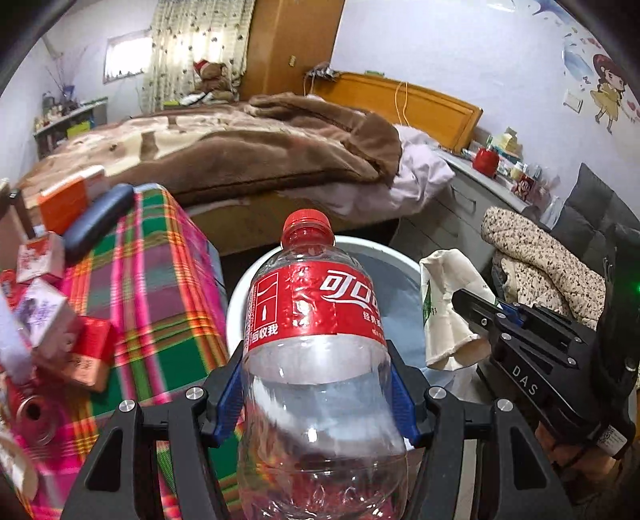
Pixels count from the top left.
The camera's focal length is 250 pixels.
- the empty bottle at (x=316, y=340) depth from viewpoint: 82 millimetres
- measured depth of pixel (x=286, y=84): 1473 millimetres
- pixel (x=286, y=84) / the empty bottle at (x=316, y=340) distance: 2110 millimetres
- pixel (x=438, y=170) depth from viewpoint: 597 millimetres
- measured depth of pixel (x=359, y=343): 85 millimetres
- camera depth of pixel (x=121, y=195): 253 millimetres
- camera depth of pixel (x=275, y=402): 74 millimetres
